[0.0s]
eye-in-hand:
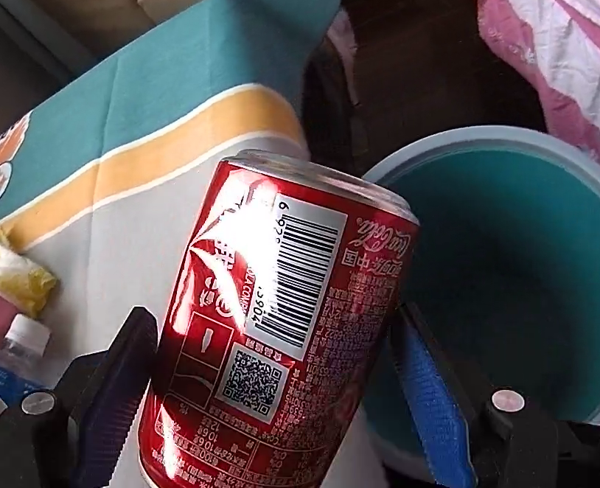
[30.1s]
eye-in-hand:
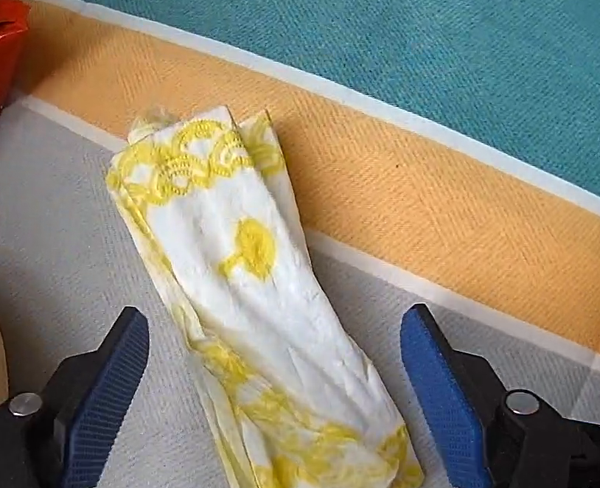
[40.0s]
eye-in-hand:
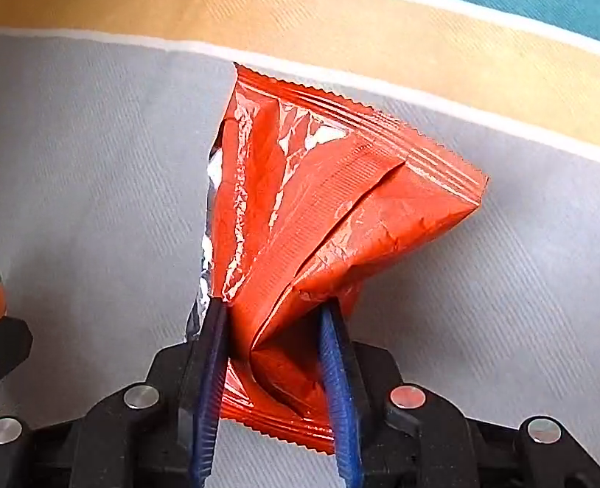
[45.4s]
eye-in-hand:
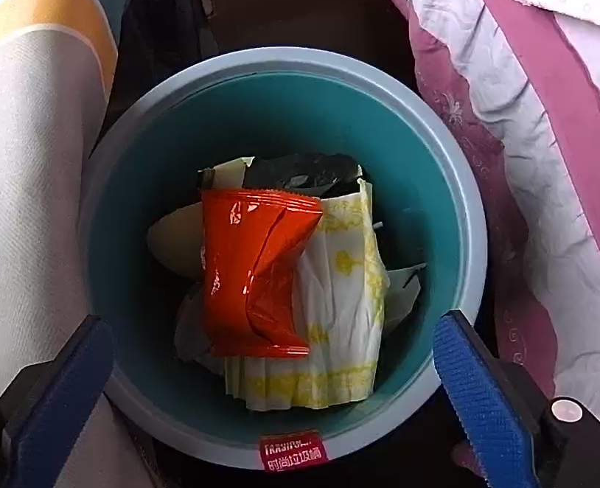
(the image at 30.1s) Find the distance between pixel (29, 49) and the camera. approx. 16.8 cm
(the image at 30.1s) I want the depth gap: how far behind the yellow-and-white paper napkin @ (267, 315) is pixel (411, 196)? approx. 2.7 cm
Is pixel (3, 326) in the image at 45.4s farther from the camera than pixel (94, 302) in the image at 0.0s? no
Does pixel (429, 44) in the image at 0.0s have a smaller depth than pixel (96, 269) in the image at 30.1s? no
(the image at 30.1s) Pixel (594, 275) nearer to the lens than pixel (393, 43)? yes
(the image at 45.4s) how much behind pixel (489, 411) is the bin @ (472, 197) approx. 14.1 cm
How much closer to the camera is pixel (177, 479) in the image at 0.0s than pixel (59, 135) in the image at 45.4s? 10.6 cm
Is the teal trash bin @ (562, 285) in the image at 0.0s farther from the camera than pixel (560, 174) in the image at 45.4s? yes
